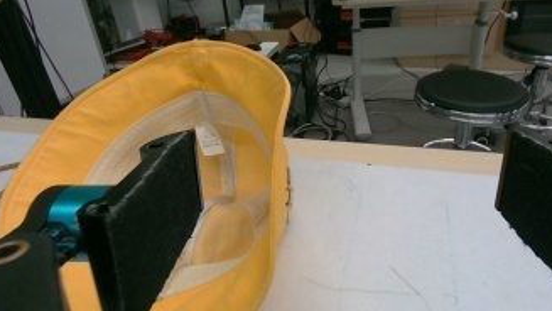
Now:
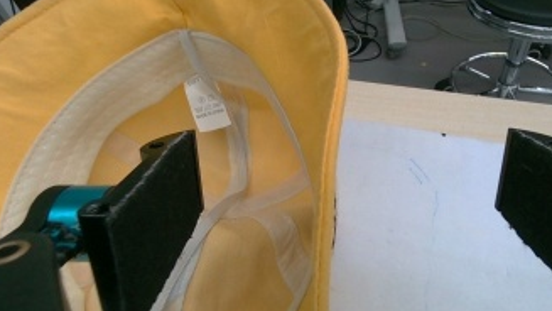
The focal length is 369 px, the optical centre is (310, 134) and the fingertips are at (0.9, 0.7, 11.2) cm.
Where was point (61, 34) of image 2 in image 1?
[126, 92]
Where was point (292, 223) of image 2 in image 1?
[264, 210]
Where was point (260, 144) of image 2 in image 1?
[243, 169]
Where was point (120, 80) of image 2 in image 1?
[156, 121]
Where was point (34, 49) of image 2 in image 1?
[109, 100]
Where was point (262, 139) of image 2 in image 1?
[245, 166]
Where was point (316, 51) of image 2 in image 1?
[276, 92]
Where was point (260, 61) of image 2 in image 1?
[246, 104]
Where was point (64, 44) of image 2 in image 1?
[127, 98]
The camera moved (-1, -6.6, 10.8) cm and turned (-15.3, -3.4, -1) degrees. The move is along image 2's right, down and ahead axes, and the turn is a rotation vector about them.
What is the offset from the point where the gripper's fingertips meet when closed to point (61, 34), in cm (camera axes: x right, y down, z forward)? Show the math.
In image 1: (126, 92)
Lens distortion: small
With the camera's turn undone = (126, 92) rotated by (15.3, 3.4, 1) degrees = (143, -14)
Disparity in x = 143 - 61 = 82 px
Pixels from centre = 143 - 310 = -167 px
Depth = (focal length * move right - pixels from centre * move ahead) / disparity = (369 * (-1) - (-167) * 10.8) / 82 = (-369 - (-1803.6)) / 82 = 1434.6 / 82 = 17.5 cm
Right of the camera ≈ -12.0 cm
Down from the camera ≈ -4.8 cm
From the fingertips = (right, down, depth) - fingertips = (-12.0, -4.8, 17.5) - (0.9, 0.7, 11.2) = (-12.9, -5.5, 6.3) cm
If I closed now, would that point be between the fingertips? no
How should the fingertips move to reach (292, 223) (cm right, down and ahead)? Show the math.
In image 1: (264, 210)
Lens distortion: small
With the camera's turn undone = (264, 210) rotated by (15.3, 3.4, 1) degrees = (286, 110)
Disparity in y = 110 - 223 = -113 px
Pixels from centre = 110 - 134 = -24 px
Depth = (focal length * move down - pixels from centre * move ahead) / disparity = (369 * (-6.6) - (-24) * 10.8) / (-113) = (-2435.4 - (-259.2)) / (-113) = -2176.2 / (-113) = 19.3 cm
Right of the camera = (x - centre x) * depth / focal length = (292 - 310) * 19.3 / 369 = -0.9 cm
Down from the camera = (y - centre y) * depth / focal length = (223 - 134) * 19.3 / 369 = 4.7 cm
From the fingertips = (right, down, depth) - fingertips = (-0.9, 4.7, 19.3) - (0.9, 0.7, 11.2) = (-1.8, 4.0, 8.1) cm
If I closed now, would that point be between the fingertips? no
